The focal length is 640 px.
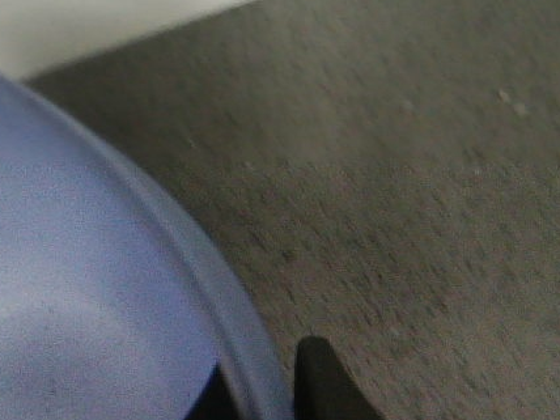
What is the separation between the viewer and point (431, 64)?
32.7 centimetres

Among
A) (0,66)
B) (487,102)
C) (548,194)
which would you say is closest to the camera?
(548,194)

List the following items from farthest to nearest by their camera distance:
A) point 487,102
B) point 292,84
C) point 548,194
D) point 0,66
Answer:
point 0,66 → point 292,84 → point 487,102 → point 548,194

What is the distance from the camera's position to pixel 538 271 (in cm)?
27.2

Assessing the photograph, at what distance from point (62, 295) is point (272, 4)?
0.26 meters

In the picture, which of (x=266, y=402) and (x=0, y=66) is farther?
(x=0, y=66)

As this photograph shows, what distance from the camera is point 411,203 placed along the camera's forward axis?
0.30m

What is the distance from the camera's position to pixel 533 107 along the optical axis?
302 millimetres

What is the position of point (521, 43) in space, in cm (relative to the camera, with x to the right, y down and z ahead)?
(11.8, -8.1, 31.6)

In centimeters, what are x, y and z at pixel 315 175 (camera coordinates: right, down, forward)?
(1.8, -1.7, 32.4)

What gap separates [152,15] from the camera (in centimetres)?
39.4

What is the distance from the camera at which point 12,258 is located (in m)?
0.17

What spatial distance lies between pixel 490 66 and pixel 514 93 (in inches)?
0.78

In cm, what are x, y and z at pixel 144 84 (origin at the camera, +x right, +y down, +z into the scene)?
(-8.1, -7.5, 38.2)

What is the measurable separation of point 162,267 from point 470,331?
0.16 meters

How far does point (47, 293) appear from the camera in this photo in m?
0.17

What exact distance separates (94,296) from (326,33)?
0.773 feet

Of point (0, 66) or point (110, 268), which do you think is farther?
point (0, 66)

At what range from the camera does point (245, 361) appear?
0.10 meters

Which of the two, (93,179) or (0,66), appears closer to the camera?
(93,179)

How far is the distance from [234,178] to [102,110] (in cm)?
10.3

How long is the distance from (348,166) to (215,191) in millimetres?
72

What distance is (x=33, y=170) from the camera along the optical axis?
0.516 feet
